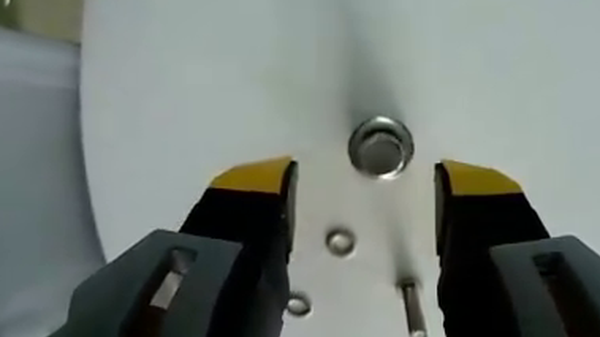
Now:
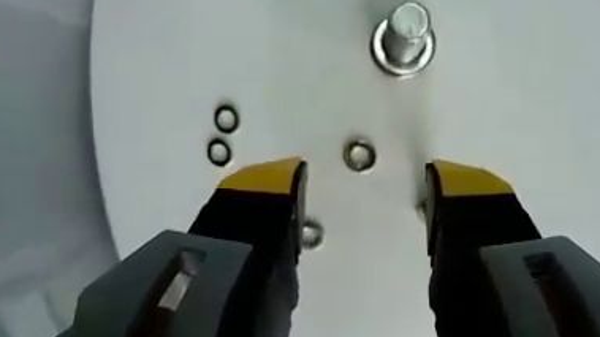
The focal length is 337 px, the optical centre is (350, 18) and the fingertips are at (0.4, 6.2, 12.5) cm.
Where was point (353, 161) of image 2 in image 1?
[335, 246]
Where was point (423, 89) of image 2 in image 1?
[402, 183]
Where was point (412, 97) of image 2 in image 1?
[390, 194]
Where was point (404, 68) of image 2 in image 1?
[382, 171]
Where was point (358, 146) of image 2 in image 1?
[339, 234]
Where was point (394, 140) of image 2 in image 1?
[374, 228]
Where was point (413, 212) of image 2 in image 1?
[393, 288]
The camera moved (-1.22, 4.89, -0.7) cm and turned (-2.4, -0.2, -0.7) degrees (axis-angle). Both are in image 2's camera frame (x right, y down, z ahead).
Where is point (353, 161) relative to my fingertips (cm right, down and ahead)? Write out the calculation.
Match in image 1: (335, 246)
Lens distortion: too large to triangulate
Depth by eye ≈ 18.6 cm
Right of the camera ≈ 0.2 cm
Down from the camera ≈ 8.4 cm
From the fingertips = (right, down, depth) - fingertips = (0.2, 8.4, 18.6) - (0.4, 6.2, 12.5) = (-0.2, 2.2, 6.1) cm
Is that point where the fingertips would close? no
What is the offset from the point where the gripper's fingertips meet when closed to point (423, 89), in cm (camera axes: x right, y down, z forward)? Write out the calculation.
Match in image 1: (402, 183)
Lens distortion: too large to triangulate
Depth by eye ≈ 19.5 cm
Right of the camera = (x - centre x) × depth / focal length = (423 - 350) × 19.5 / 337 = 4.2 cm
Down from the camera = (y - centre y) × depth / focal length = (89 - 18) × 19.5 / 337 = 4.1 cm
From the fingertips = (right, down, depth) - fingertips = (4.2, 4.1, 19.5) - (0.4, 6.2, 12.5) = (3.8, -2.1, 7.0) cm
Is that point where the fingertips would close? no
